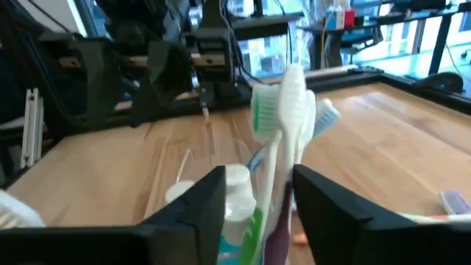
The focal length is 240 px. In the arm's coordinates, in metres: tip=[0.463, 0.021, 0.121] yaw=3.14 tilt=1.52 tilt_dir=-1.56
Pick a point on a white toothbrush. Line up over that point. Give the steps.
White toothbrush: pixel (289, 126)
Spot straight below the gripper: (263, 172)
Error right in the picture ≈ 0.014 m
Error up in the picture ≈ 0.001 m
Picture right, in the arm's axes = (cos(yaw), sin(yaw)) = (cos(3.14), sin(3.14)) = (-1.000, 0.002)
Picture up, in the arm's axes = (-sin(yaw), cos(yaw)) = (-0.002, -1.000)
Move = error right × picture right + error up × picture up = 0.014 × (-1.000, 0.002) + 0.001 × (-0.002, -1.000) = (-0.014, -0.001) m
Target = tip + move = (0.463, 0.021) + (-0.014, -0.001) = (0.449, 0.020) m
Distance to move = √((-0.014)² + (-0.001)²) = 0.014 m
Lined up before moving (within 0.02 m)? 0.014 < 0.02, so yes
